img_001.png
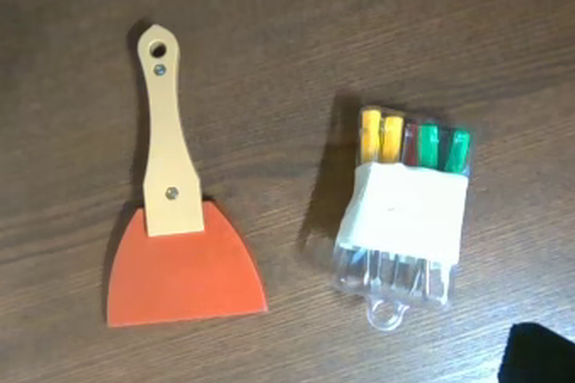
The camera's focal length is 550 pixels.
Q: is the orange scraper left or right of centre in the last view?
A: Left
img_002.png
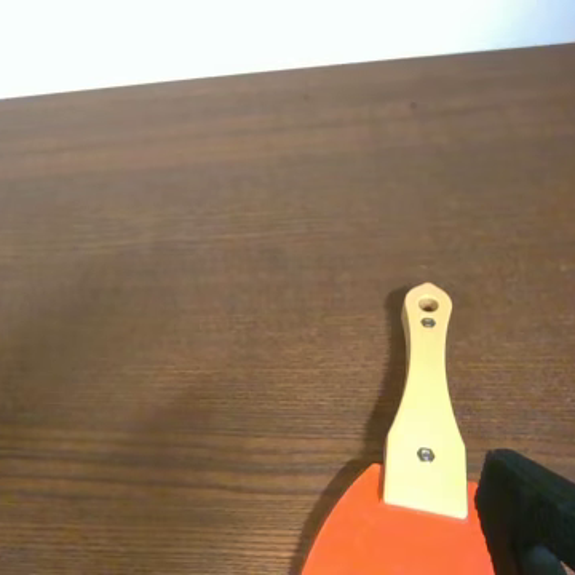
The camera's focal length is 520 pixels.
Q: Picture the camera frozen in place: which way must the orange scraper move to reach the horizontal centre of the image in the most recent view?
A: Left
